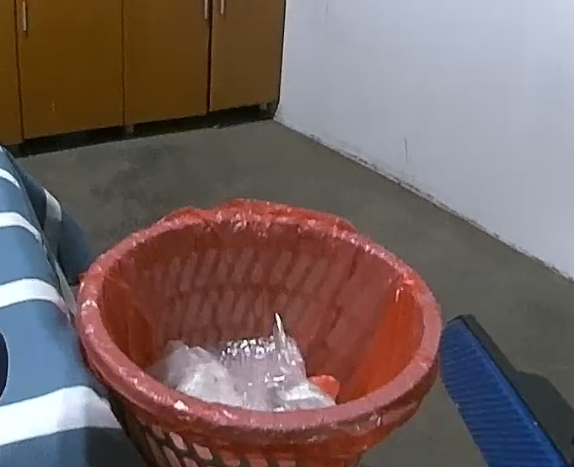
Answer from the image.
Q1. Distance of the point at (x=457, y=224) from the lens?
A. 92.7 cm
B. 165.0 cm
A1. B

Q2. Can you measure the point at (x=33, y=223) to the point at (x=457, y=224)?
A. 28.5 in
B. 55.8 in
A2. B

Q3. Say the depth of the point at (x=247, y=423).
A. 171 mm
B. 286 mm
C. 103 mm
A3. B

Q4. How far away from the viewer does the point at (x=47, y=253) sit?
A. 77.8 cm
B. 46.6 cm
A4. B

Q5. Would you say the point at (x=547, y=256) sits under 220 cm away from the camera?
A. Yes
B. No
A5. A

